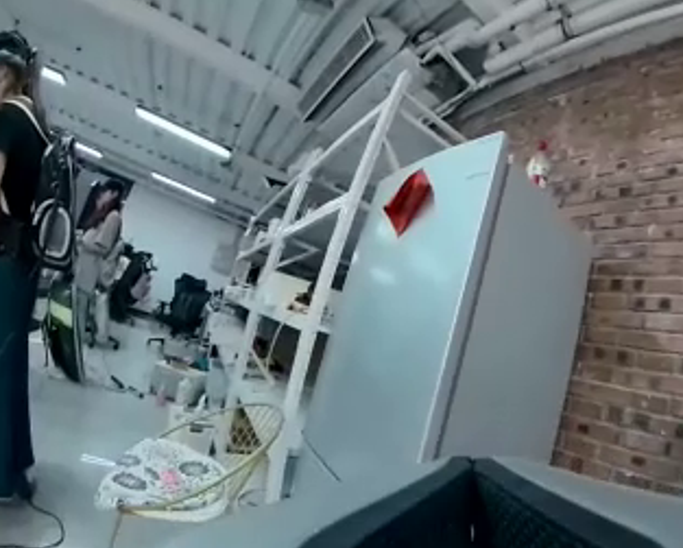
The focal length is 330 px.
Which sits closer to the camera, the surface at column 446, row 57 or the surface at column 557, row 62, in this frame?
The surface at column 557, row 62
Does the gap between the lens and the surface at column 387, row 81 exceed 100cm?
Yes
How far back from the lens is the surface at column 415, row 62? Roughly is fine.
178cm
